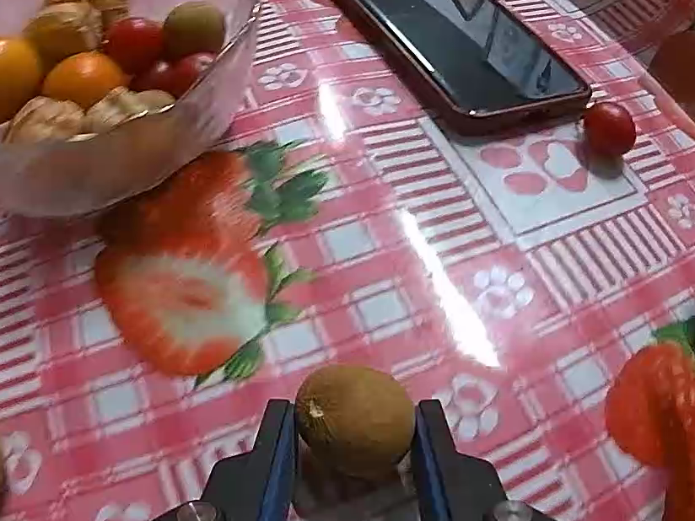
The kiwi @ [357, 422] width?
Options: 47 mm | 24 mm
24 mm
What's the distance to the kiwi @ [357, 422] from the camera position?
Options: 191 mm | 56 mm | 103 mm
103 mm
